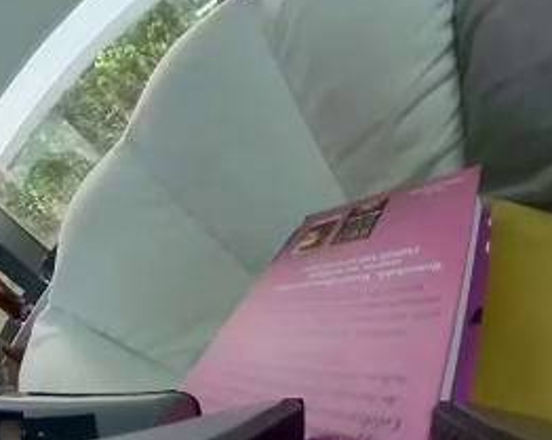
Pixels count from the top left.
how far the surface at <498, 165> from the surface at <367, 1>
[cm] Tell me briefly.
~19.2cm
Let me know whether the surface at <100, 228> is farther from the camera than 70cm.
no
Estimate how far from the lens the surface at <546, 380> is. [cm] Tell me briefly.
About 9.8cm from the camera.
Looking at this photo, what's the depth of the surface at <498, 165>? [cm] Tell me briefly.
Close to 20.5cm.
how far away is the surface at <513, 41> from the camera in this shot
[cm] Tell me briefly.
That's 16.5cm.
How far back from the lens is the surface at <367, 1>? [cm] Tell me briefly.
About 25.7cm from the camera.
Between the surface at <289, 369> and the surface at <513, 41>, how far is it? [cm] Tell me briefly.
My estimate is 24.8cm.
